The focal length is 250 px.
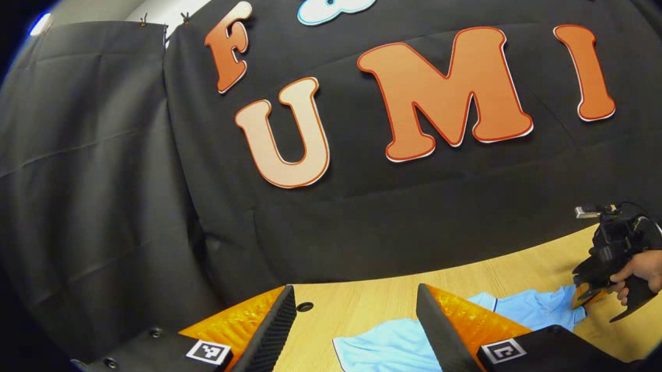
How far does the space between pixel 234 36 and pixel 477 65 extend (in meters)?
0.737

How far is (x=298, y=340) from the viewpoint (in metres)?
0.511

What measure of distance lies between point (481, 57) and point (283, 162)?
0.606 metres

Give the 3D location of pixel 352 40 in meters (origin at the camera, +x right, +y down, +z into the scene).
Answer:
(0.042, -0.403, 0.512)

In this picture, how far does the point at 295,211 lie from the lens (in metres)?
0.762

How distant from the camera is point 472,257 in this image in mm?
604

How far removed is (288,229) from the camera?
0.802m

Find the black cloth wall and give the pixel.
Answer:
(91, 193)

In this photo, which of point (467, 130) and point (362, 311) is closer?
point (467, 130)

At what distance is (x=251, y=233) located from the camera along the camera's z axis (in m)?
0.889

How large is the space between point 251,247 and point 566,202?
1068mm

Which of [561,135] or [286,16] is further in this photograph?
[286,16]

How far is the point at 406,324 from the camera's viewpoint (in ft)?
1.517

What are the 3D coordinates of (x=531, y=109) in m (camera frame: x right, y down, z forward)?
(0.446, -0.198, 0.399)

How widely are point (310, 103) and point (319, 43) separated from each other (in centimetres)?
18.8

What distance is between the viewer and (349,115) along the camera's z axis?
22.94 inches

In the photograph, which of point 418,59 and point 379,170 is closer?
point 418,59

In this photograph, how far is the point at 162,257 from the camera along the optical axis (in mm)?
797
